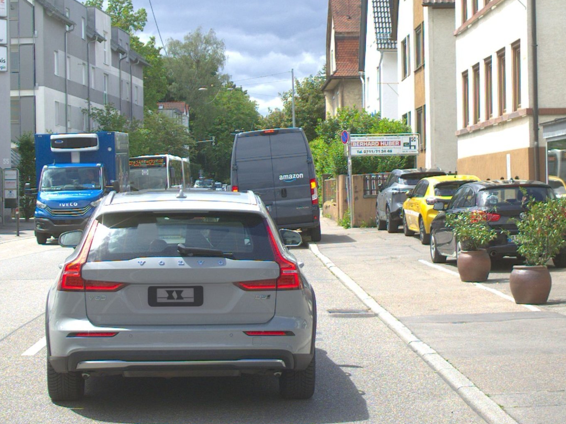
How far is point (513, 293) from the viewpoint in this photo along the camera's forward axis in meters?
18.6

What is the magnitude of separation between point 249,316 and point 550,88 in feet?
75.1

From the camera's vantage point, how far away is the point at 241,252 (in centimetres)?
1063

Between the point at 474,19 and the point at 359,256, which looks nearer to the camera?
the point at 359,256

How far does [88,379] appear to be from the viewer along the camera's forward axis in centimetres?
914

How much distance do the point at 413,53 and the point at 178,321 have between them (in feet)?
155

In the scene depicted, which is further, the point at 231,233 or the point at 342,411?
the point at 231,233

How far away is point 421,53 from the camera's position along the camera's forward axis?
52.7 meters

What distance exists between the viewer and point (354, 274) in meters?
23.4

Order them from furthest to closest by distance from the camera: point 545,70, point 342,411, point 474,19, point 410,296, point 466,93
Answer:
1. point 466,93
2. point 474,19
3. point 545,70
4. point 410,296
5. point 342,411

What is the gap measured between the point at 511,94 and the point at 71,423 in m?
27.0

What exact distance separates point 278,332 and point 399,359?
364 cm

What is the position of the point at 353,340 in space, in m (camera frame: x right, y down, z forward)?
(0.69, 1.26, 13.98)

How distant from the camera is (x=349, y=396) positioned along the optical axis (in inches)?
404

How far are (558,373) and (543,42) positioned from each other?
2072 centimetres

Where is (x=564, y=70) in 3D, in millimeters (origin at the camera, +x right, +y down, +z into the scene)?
(6094, -3061, 30850)

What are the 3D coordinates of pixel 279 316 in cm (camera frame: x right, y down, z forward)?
(-2, 66, 896)

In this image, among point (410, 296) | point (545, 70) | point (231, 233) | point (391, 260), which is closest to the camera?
point (231, 233)

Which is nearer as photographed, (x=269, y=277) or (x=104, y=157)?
(x=269, y=277)

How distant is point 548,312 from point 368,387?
19.0 ft

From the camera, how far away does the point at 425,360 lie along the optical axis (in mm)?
12375

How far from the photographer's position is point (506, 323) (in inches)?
591

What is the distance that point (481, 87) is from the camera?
1568 inches
